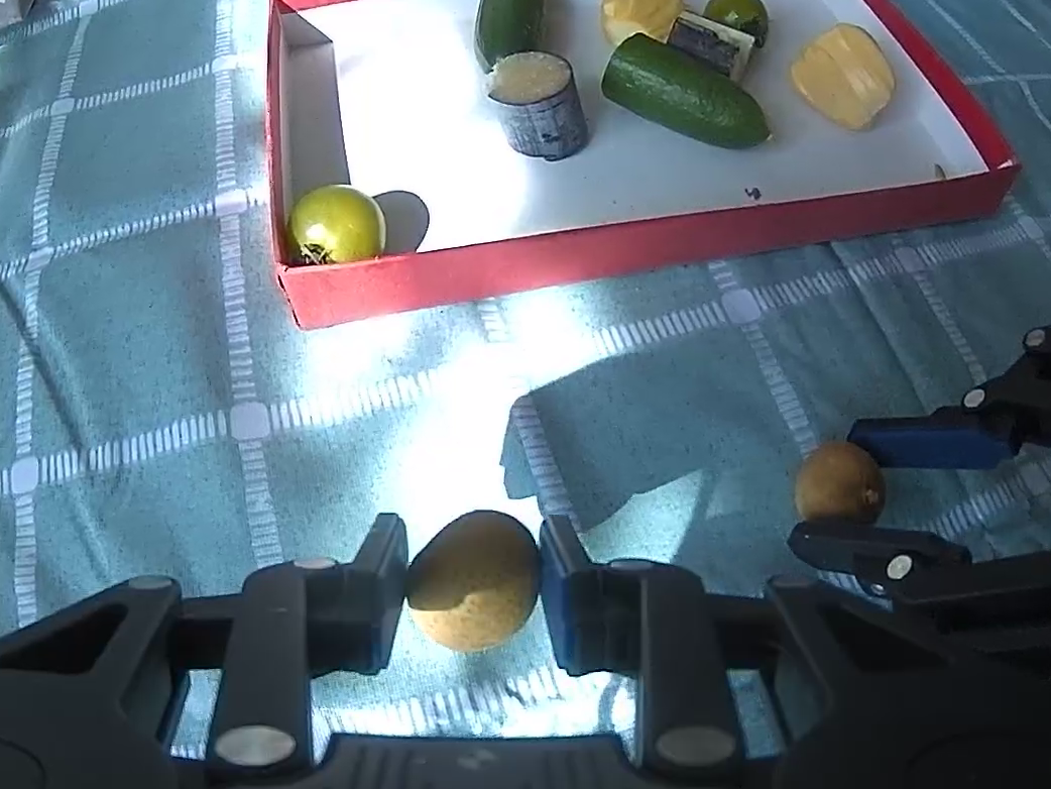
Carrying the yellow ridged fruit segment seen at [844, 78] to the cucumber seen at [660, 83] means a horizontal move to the left in the frame.
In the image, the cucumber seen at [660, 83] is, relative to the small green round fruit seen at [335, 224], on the right.
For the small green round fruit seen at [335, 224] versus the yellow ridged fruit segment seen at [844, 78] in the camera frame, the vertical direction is down.
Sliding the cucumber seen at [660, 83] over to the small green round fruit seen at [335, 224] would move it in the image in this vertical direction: down.
